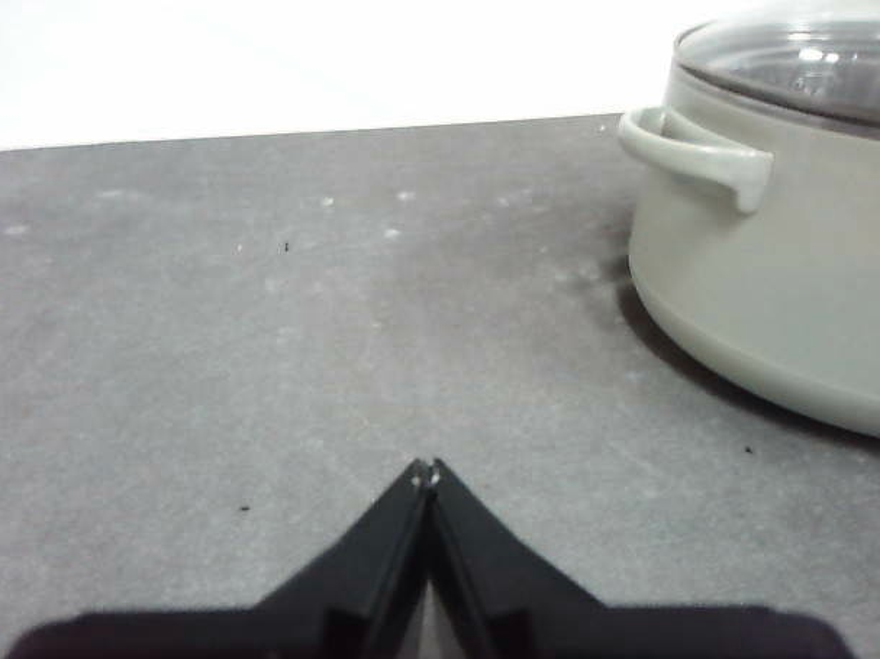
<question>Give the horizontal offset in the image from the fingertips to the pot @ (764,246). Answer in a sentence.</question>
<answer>To be in line with the pot @ (764,246), the fingertips should slide 13.4 centimeters to the right.</answer>
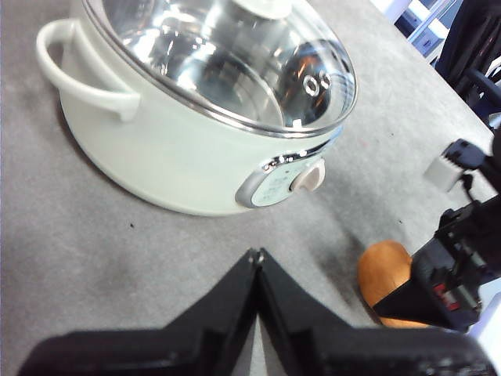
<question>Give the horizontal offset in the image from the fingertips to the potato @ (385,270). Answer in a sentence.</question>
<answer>To be in line with the potato @ (385,270), the fingertips should slide 12.7 centimeters to the right.</answer>
